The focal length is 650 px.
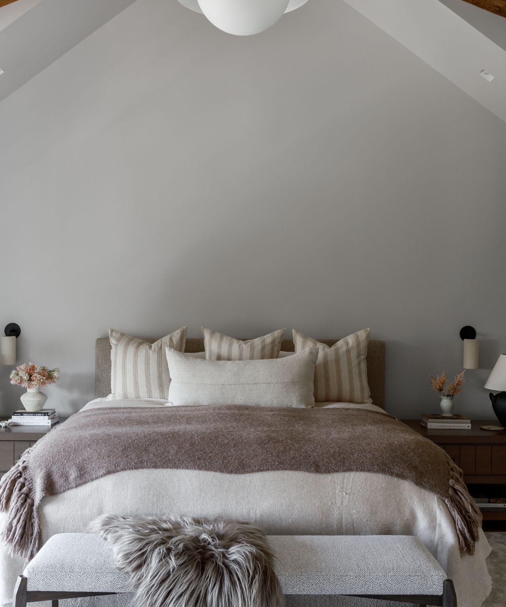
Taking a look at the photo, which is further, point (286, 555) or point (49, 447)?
point (49, 447)

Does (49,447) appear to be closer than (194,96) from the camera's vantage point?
Yes

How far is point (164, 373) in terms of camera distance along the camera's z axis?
12.6 ft

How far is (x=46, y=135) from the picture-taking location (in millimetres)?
4240

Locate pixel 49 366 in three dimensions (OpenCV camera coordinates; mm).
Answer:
(-1327, 413, 4243)

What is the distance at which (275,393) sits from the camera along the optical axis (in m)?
3.43

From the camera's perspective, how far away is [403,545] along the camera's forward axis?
85.5 inches

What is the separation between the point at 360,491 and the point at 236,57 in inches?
118

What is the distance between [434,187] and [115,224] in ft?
6.85

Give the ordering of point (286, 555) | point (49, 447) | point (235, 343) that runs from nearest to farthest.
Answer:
point (286, 555) < point (49, 447) < point (235, 343)

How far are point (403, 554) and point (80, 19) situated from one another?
11.4 feet

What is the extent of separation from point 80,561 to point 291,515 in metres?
0.79

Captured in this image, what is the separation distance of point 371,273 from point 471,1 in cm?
171

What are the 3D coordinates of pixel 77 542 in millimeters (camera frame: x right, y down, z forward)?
(-574, 784, 2139)

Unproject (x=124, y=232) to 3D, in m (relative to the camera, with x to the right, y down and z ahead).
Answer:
(-0.84, -0.46, 4.25)

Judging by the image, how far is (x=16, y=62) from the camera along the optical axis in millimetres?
3829

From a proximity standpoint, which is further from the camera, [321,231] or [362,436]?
[321,231]

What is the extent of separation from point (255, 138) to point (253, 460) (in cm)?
244

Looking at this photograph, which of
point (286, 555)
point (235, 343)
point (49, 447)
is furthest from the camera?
point (235, 343)

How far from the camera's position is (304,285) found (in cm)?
427

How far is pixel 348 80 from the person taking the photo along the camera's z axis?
4279mm

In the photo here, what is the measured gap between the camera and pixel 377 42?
168 inches

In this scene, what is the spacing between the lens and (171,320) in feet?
14.0
